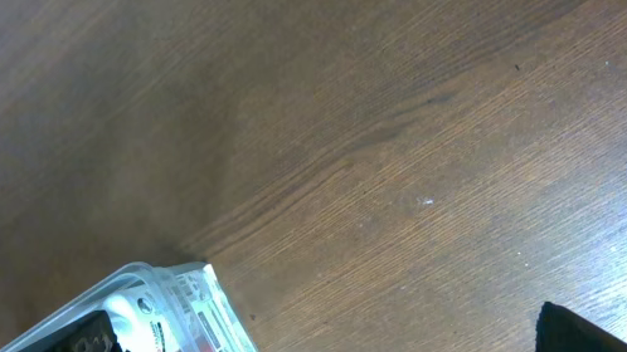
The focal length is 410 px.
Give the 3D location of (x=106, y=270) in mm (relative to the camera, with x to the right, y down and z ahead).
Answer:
(-208, 96, 405)

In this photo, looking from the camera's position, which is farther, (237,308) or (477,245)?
(237,308)

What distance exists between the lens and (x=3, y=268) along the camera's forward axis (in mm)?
438

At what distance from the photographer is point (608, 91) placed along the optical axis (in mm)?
303

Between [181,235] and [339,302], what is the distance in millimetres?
160

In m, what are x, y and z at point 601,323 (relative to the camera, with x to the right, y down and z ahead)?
(0.212, 0.109, 0.297)

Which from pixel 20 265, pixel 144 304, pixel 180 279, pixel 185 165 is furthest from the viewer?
pixel 20 265

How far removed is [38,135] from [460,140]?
1.402 feet

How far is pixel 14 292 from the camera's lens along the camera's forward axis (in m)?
0.433

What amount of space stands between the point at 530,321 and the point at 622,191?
0.383 feet

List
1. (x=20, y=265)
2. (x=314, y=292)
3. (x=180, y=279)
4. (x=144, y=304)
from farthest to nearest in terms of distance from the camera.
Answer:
(x=20, y=265)
(x=314, y=292)
(x=180, y=279)
(x=144, y=304)

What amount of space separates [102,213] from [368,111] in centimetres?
28.2

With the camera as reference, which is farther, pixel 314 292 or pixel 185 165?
pixel 185 165

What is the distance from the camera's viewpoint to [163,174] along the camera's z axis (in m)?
0.393

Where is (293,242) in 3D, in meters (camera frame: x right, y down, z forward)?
(-0.017, 0.058, 0.357)

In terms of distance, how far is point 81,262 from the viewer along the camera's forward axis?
0.413 m

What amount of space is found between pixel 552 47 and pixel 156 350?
0.370 m

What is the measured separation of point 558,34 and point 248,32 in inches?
10.10

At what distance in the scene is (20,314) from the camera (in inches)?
16.89

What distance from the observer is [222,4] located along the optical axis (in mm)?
387

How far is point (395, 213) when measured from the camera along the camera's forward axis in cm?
33.7

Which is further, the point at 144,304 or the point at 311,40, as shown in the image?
the point at 311,40

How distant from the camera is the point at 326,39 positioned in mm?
359
